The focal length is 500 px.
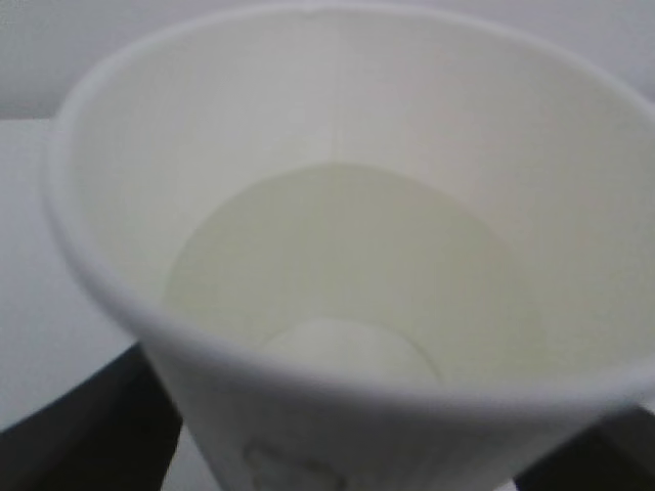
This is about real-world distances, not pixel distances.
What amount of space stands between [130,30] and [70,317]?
0.592 ft

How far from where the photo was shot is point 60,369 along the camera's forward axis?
0.16m

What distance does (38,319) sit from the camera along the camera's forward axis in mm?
177

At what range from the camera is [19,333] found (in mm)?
173

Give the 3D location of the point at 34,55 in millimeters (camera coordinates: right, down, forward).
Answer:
(-167, -99, 289)

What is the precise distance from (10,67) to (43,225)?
13.5 centimetres

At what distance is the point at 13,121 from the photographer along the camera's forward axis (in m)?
0.28

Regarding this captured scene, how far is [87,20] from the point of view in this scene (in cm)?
28.0

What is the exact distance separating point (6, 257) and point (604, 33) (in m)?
0.35

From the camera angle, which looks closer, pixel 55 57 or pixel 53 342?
pixel 53 342

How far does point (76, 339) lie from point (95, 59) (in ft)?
0.62

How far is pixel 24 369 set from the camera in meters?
0.16

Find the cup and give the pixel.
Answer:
(347, 256)

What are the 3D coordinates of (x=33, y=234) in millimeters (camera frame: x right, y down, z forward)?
(-122, 2, 210)

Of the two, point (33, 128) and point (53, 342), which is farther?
point (33, 128)

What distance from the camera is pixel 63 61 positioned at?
29.3cm

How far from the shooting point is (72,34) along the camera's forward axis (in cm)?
28.4
